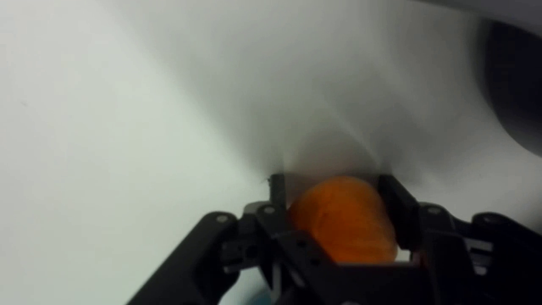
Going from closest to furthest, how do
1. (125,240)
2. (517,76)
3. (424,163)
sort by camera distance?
(517,76) < (424,163) < (125,240)

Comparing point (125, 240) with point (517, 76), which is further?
point (125, 240)

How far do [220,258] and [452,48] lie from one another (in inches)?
5.65

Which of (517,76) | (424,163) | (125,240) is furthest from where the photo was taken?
(125,240)

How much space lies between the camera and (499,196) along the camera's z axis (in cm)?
17.7

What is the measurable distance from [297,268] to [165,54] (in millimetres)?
125

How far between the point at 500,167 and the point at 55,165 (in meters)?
0.251

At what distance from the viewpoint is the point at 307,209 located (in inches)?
5.98

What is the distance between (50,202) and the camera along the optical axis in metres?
0.189

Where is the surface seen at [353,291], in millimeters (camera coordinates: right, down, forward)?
(19, 33, 75)

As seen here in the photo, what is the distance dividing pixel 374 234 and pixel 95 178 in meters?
0.157

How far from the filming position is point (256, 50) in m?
0.155

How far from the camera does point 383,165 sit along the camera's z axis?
0.173m

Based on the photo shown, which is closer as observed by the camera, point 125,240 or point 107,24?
point 107,24

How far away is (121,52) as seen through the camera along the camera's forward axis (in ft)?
0.517

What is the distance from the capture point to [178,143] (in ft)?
0.568

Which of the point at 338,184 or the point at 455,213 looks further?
the point at 455,213

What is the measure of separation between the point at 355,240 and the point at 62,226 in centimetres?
17.8

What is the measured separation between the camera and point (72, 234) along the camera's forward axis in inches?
7.76

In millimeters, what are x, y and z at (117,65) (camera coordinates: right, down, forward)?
(-80, -46, 160)

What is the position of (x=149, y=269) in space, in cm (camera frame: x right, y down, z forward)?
(-8.1, 7.6, 20.4)

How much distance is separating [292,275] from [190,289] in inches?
1.11

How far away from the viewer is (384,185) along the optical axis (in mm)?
156
